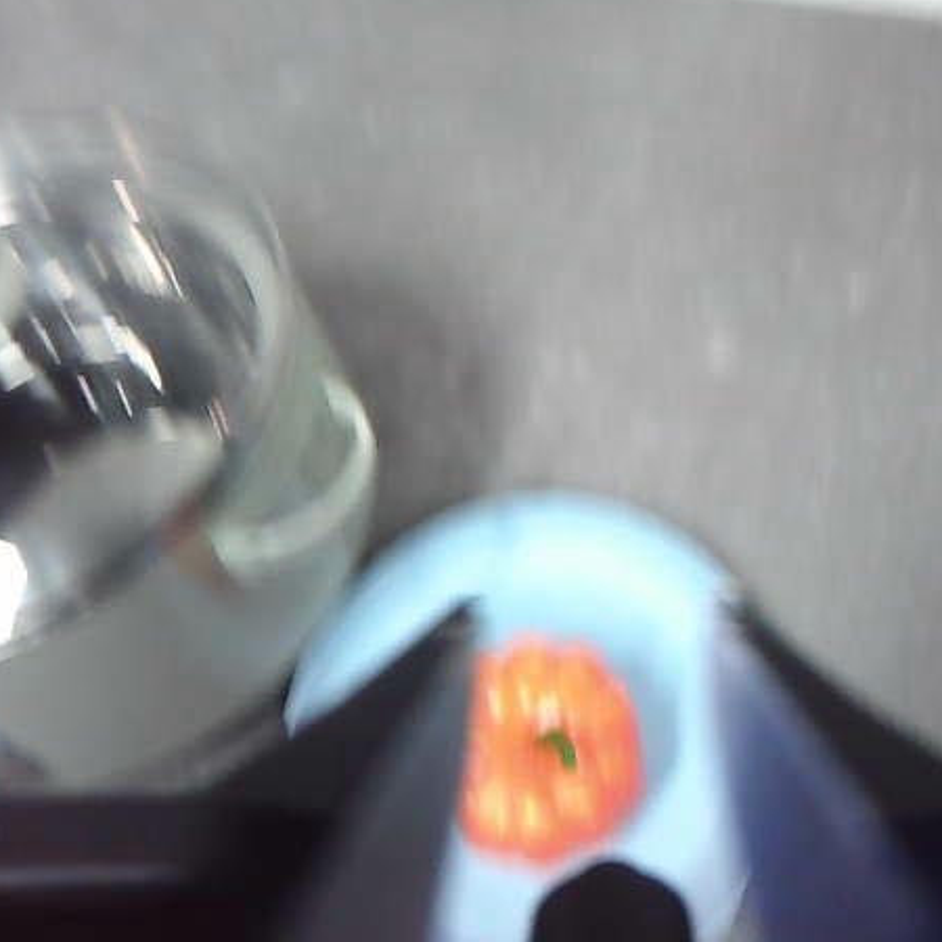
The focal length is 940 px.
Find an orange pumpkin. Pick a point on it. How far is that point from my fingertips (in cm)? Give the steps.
Where the fingertips would meet: pixel (595, 618), depth ≈ 13.4 cm
Orange pumpkin: pixel (553, 775), depth ≈ 33.4 cm
Forward = object depth − fingertip depth = 33.4 − 13.4 = 20.0 cm
Right of the fingertips ≈ -1.5 cm
Down from the fingertips ≈ 9.4 cm
Straight-line distance = √(forward² + right² + down²) = √(20.0² + (-1.5)² + 9.4²) = 22.1 cm
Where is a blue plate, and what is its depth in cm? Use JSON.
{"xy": [549, 564], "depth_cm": 43.6}
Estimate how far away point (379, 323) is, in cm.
53.7
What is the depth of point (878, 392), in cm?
49.0
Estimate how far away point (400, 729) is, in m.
0.090
